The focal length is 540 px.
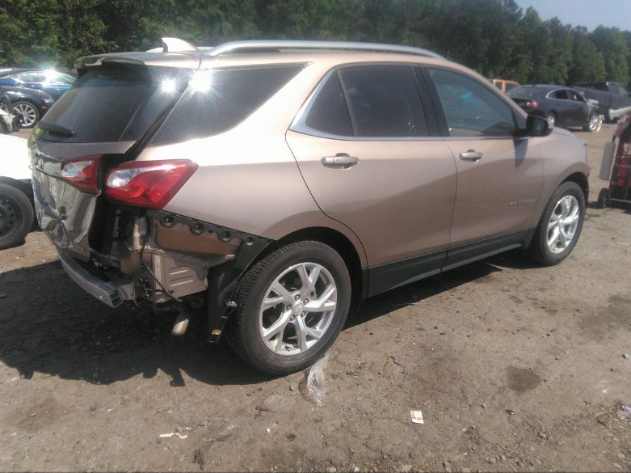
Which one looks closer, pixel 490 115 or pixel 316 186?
pixel 316 186

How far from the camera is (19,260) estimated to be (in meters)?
4.95

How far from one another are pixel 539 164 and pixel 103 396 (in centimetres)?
373

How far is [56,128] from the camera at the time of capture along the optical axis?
10.2ft

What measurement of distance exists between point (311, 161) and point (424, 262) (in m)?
1.29

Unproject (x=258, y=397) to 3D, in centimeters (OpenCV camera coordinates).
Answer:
(-33, 91, 307)

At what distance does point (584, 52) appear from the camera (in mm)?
54820

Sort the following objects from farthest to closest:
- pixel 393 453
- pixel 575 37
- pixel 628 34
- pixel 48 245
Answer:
pixel 628 34 → pixel 575 37 → pixel 48 245 → pixel 393 453

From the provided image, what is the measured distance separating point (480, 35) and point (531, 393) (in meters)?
48.8

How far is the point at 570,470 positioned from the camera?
8.42 feet

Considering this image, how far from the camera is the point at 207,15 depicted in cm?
3880

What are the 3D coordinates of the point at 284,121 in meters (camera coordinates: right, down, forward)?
(-0.17, -0.63, 2.98)

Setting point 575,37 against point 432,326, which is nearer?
point 432,326

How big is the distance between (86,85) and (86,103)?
23 centimetres

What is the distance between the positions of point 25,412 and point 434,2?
173 feet

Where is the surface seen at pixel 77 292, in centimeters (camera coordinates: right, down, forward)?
(-189, 44, 428)

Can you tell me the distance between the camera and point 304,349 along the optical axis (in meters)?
3.27

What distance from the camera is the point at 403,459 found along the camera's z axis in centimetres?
262

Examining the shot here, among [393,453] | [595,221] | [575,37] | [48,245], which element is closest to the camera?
[393,453]

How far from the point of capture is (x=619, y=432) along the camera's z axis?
9.28 feet

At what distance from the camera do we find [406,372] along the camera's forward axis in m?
3.34

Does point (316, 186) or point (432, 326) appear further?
point (432, 326)

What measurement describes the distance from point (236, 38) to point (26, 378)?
123 feet
